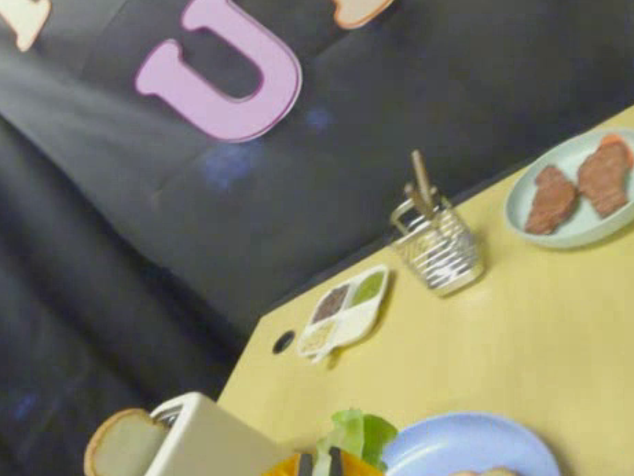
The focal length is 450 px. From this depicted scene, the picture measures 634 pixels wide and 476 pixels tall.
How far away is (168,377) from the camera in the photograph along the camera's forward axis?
94.3 centimetres

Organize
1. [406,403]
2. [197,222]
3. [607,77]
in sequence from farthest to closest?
1. [197,222]
2. [607,77]
3. [406,403]

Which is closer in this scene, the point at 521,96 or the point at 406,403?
the point at 406,403

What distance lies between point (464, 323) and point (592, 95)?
526 mm

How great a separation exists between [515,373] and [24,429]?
0.872m

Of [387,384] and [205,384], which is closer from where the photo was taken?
[387,384]

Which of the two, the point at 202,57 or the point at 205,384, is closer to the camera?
the point at 202,57

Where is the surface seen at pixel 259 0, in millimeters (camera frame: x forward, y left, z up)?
(694, 104, 487)

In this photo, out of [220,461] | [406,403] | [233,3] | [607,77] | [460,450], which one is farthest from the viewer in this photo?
[233,3]

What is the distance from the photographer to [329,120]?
2.623ft

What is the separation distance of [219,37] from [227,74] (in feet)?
0.283

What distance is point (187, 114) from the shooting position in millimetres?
854

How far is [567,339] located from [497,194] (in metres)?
0.386

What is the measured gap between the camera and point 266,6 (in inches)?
27.46

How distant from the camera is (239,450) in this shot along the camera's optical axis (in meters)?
0.378

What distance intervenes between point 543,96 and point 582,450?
65.1 centimetres

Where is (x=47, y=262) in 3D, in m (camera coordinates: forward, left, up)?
(0.892, 0.611, -0.046)

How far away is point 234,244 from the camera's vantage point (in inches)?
39.07

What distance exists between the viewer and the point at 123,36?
2.556ft

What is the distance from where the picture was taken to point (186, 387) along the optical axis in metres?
0.955

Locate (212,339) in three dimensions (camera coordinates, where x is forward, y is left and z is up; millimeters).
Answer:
(1063, 260, -281)

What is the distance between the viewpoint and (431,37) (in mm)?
668

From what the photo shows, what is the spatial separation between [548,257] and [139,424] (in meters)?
0.468
